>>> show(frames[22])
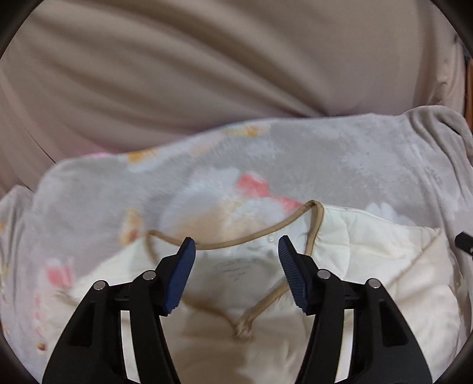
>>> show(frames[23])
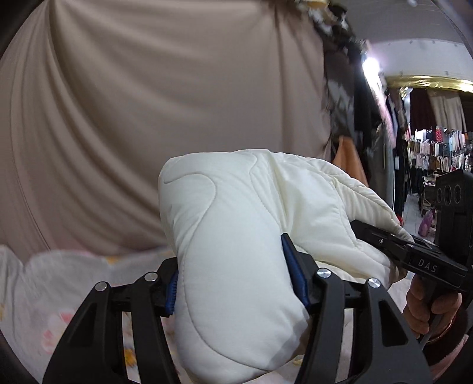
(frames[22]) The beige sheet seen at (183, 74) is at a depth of 23.6cm.
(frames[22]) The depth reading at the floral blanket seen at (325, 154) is 22.8cm.
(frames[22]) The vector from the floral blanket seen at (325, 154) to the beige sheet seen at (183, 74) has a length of 24.7cm.
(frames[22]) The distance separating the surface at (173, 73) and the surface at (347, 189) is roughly 29.9cm.
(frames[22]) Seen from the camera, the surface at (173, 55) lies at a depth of 20.7cm.
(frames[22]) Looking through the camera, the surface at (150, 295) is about 6.3cm away.
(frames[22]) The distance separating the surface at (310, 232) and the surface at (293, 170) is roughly 8.8cm.
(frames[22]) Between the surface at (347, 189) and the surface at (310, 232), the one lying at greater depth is the surface at (347, 189).
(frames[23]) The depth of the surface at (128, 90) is 38.0cm.
